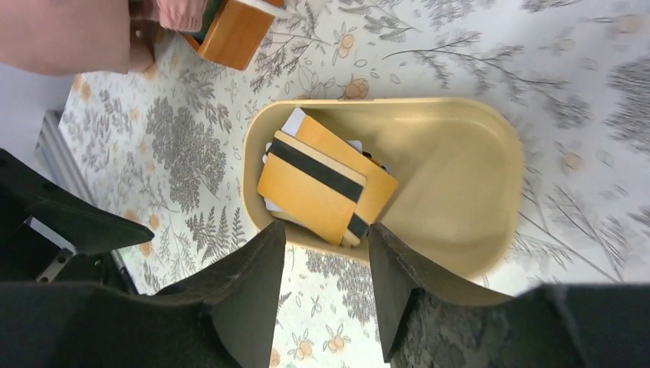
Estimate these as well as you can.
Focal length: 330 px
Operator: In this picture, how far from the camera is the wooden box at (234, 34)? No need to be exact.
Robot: 27 centimeters
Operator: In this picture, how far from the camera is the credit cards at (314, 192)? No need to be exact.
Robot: 24 centimeters
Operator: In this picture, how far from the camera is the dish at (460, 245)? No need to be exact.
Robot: 21 centimeters
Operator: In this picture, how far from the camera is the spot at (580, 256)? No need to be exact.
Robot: 18 centimeters
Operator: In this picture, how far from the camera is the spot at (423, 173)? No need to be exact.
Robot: 22 centimeters
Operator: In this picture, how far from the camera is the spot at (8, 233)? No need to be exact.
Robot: 23 centimeters
